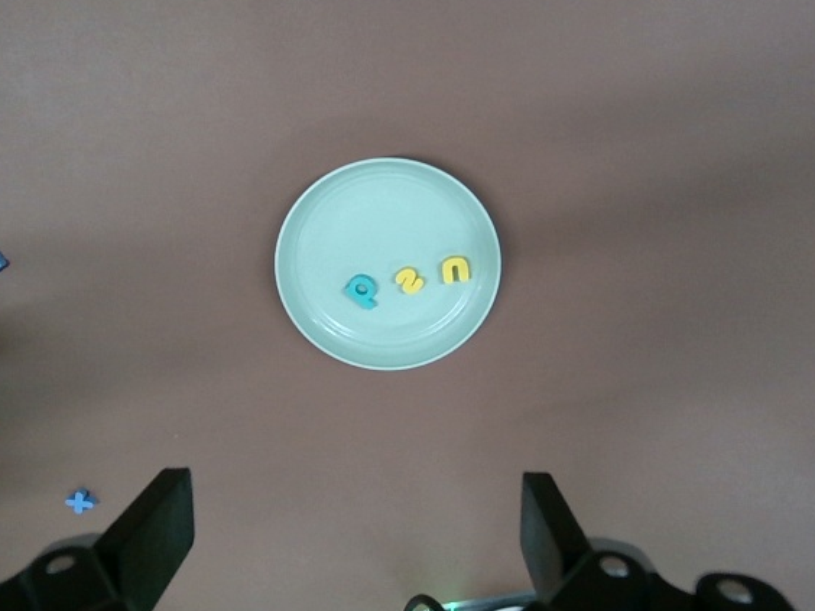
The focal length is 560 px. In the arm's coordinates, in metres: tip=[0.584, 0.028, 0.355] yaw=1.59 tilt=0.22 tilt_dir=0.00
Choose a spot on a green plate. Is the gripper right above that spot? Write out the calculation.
Green plate: at (367, 214)
Going straight down, the gripper lands at: (383, 215)
Error right in the image ≈ -0.014 m
Error up in the image ≈ 0.002 m
Image right, in the arm's axes = (cos(yaw), sin(yaw)) = (cos(1.59), sin(1.59)) = (-0.019, 1.000)
Image up, in the arm's axes = (-sin(yaw), cos(yaw)) = (-1.000, -0.019)
Move = error right × image right + error up × image up = -0.014 × (-0.019, 1.000) + 0.002 × (-1.000, -0.019) = (-0.002, -0.014) m
New position = tip + move = (0.584, 0.028) + (-0.002, -0.014) = (0.582, 0.014) m
Length of the move = √((-0.002)² + (-0.014)²) = 0.014 m
Lined up (within 0.02 m)? 0.014 < 0.02, so yes
